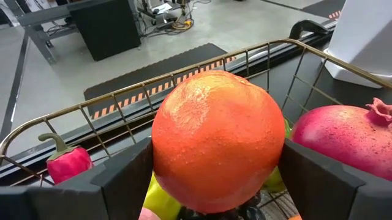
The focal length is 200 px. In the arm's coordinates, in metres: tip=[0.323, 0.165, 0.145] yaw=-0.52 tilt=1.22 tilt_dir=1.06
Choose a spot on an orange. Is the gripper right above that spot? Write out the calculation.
Orange: at (217, 137)
Where the gripper would land: (216, 146)
Error right in the image: about -0.001 m
Error up in the image: about -0.017 m (as if seen from straight overhead; perspective puts the point's pixel above the landing spot)
Image right, in the arm's axes = (cos(yaw), sin(yaw)) = (cos(-0.52), sin(-0.52)) = (0.868, -0.497)
Image up, in the arm's axes = (-sin(yaw), cos(yaw)) = (0.497, 0.868)
Move = error right * image right + error up * image up = -0.001 * (0.868, -0.497) + (-0.017) * (0.497, 0.868) = (-0.009, -0.014) m
Goal = tip + move = (0.323, 0.165) + (-0.009, -0.014) = (0.314, 0.151) m
Length of the move = sqrt((-0.009)^2 + (-0.014)^2) = 0.017 m
Lined up (within 0.02 m)? 0.017 < 0.02, so yes
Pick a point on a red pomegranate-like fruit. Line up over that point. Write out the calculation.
Red pomegranate-like fruit: at (343, 137)
Where the gripper would land: (216, 146)
Error right in the image: about 0.083 m
Error up in the image: about 0.014 m
Image right, in the arm's axes = (cos(yaw), sin(yaw)) = (cos(-0.52), sin(-0.52)) = (0.868, -0.497)
Image up, in the arm's axes = (-sin(yaw), cos(yaw)) = (0.497, 0.868)
Move = error right * image right + error up * image up = 0.083 * (0.868, -0.497) + 0.014 * (0.497, 0.868) = (0.079, -0.029) m
Goal = tip + move = (0.323, 0.165) + (0.079, -0.029) = (0.402, 0.136) m
Length of the move = sqrt(0.079^2 + (-0.029)^2) = 0.084 m
Lined up to begin with (within 0.02 m)? 0.084 >= 0.02, so no
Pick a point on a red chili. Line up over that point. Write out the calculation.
Red chili: at (65, 160)
Where the gripper would land: (216, 146)
Error right in the image: about -0.115 m
Error up in the image: about 0.022 m (as if seen from straight overhead; perspective puts the point's pixel below the landing spot)
Image right, in the arm's axes = (cos(yaw), sin(yaw)) = (cos(-0.52), sin(-0.52)) = (0.868, -0.497)
Image up, in the arm's axes = (-sin(yaw), cos(yaw)) = (0.497, 0.868)
Move = error right * image right + error up * image up = -0.115 * (0.868, -0.497) + 0.022 * (0.497, 0.868) = (-0.089, 0.076) m
Goal = tip + move = (0.323, 0.165) + (-0.089, 0.076) = (0.234, 0.241) m
Length of the move = sqrt((-0.089)^2 + 0.076^2) = 0.117 m
Lined up to begin with (within 0.02 m)? 0.117 >= 0.02, so no
